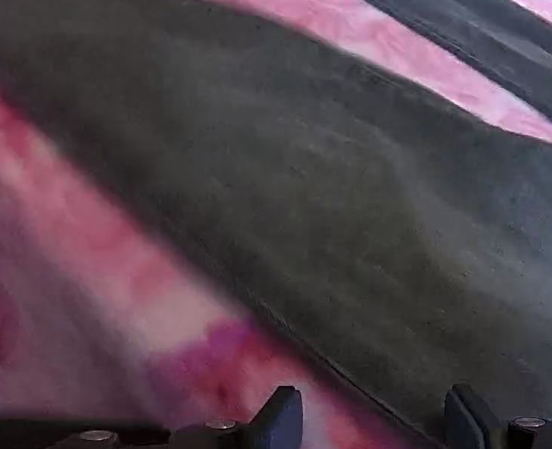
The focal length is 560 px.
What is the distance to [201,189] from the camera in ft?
0.772

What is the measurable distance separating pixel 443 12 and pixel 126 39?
0.326 metres

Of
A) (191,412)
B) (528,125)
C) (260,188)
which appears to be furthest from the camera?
(528,125)

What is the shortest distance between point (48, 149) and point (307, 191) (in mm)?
121

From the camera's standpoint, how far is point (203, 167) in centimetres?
24.6

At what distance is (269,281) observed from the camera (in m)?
0.206

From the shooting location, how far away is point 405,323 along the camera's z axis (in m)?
0.199

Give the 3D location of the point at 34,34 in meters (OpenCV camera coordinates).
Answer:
(-0.150, -0.115, 0.310)

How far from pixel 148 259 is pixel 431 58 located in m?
0.305

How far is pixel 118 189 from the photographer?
9.11 inches

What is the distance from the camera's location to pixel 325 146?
0.889 ft

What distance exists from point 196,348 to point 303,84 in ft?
0.584

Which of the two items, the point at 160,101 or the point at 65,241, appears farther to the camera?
the point at 160,101

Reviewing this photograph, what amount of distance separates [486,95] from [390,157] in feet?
0.528

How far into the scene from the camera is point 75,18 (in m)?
0.332

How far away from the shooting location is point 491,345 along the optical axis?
194 millimetres

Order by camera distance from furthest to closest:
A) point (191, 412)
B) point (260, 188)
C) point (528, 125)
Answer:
1. point (528, 125)
2. point (260, 188)
3. point (191, 412)

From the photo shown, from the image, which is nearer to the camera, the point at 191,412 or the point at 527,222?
the point at 191,412

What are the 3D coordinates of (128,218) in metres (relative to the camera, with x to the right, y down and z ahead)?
(-0.060, -0.003, 0.223)

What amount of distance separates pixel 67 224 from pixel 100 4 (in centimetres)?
20.3

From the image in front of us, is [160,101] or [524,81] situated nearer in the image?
[160,101]

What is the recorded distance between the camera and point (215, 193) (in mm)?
235

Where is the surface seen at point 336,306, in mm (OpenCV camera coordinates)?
(22, 29, 201)
